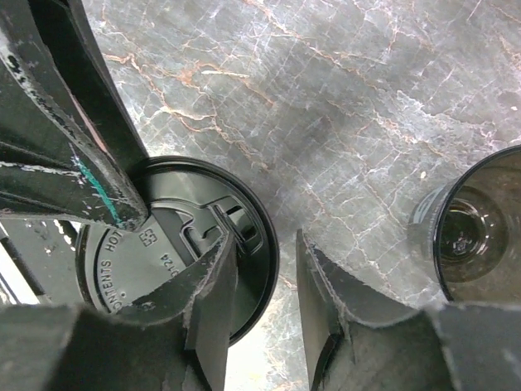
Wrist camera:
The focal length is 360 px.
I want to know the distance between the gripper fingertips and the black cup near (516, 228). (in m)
The gap is 0.172m.
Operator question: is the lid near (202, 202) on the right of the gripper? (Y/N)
N
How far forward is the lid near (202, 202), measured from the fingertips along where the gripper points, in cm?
I'd say 1.3cm.
